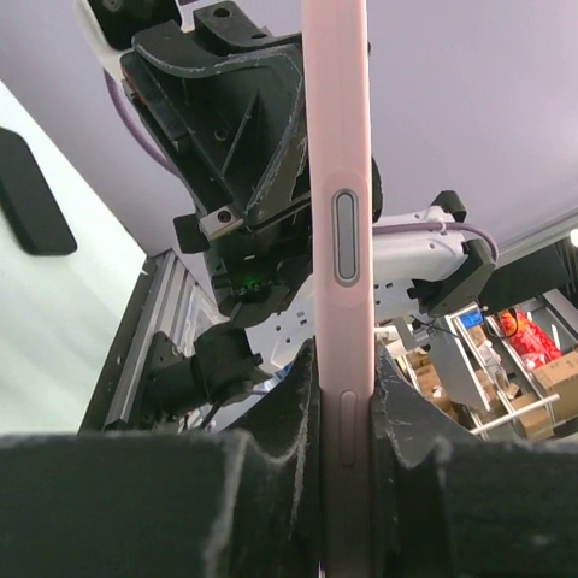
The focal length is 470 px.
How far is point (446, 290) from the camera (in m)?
0.504
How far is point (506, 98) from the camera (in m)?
0.783
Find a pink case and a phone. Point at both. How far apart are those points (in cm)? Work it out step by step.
Pink case: at (334, 23), depth ≈ 8.7 cm
Phone: at (10, 169), depth ≈ 49.7 cm
Offset in the image plane ≈ 37.2 cm
Depth offset = 49.7 - 8.7 = 41.0 cm
Straight-line distance = sqrt(offset in the image plane^2 + depth offset^2) = sqrt(37.2^2 + 41.0^2) = 55.4 cm
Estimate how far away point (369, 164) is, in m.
0.093
